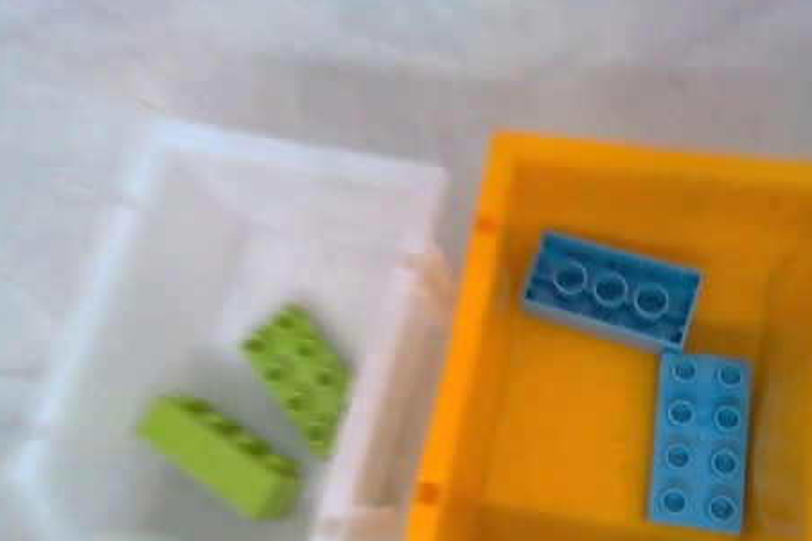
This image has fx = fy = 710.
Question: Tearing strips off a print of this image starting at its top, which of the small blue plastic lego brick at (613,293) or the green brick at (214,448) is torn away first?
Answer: the small blue plastic lego brick

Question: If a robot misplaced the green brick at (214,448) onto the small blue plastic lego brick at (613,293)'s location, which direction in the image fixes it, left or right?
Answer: left

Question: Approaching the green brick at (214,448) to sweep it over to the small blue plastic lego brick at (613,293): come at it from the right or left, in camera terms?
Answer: left

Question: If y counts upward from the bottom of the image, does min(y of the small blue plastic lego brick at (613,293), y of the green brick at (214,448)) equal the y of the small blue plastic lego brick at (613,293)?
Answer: no

